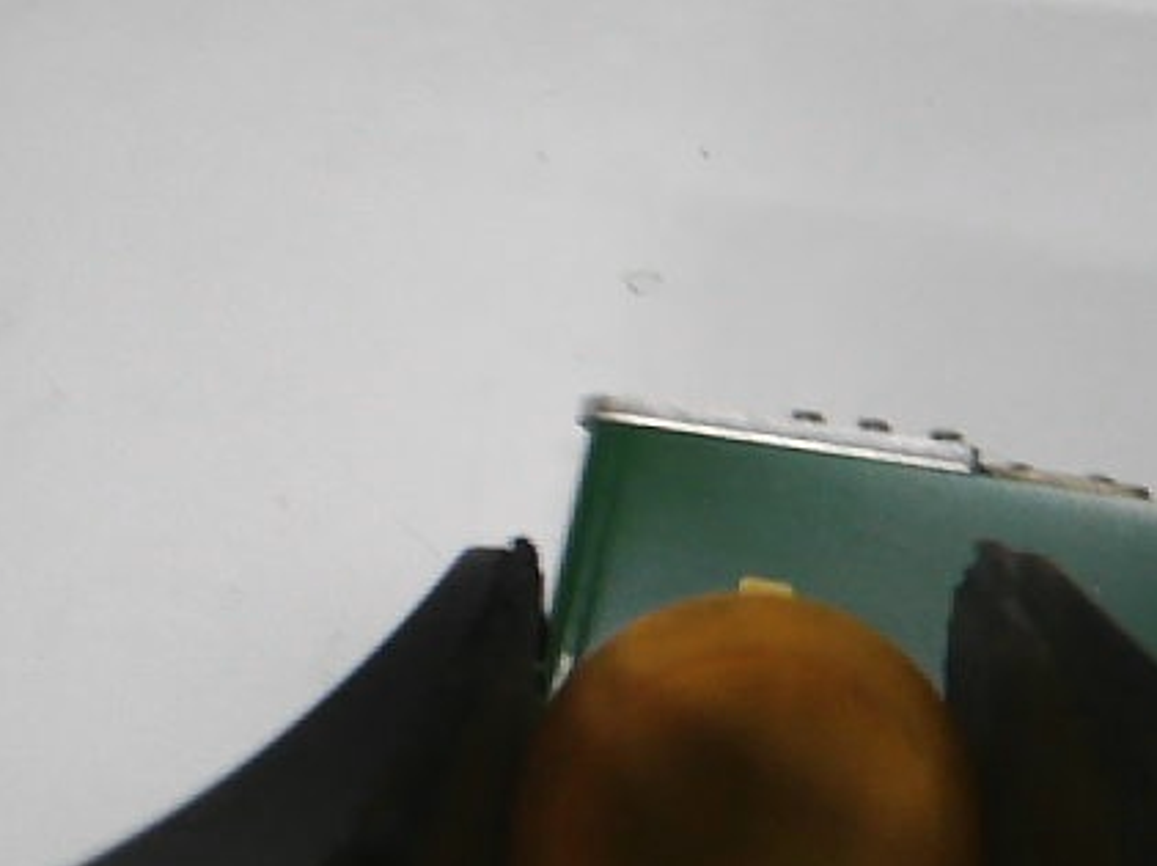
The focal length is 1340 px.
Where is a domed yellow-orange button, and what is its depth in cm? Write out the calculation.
Location: (743, 834)
Edges: (515, 820), (976, 820)
Apparent span = 976 - 515 = 461 px
Physical span ≈ 3.8 cm
Distance from the camera = focal length · physical span / apparent span = 1340 · 3.8 / 461 = 11.0 cm
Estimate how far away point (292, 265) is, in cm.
35.4
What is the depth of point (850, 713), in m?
0.110
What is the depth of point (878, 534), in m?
0.259
